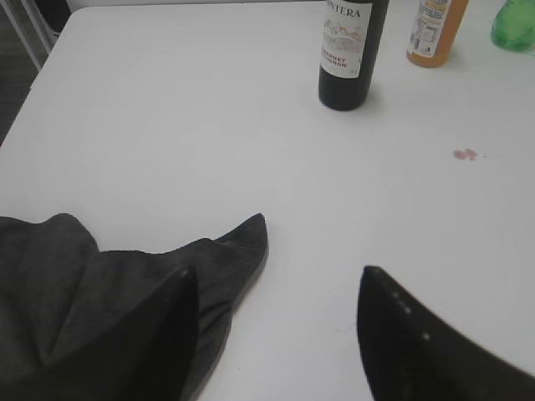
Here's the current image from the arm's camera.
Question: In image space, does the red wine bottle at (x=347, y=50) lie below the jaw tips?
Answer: no

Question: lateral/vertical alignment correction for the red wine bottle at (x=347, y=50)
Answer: right 6.9 centimeters, up 5.9 centimeters

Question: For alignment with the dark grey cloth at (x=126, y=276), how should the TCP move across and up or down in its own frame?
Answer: left 10.8 centimeters, down 9.3 centimeters

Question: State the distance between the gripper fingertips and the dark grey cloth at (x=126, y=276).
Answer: 21.3 centimeters

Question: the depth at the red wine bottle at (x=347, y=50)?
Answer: 39.0 centimeters

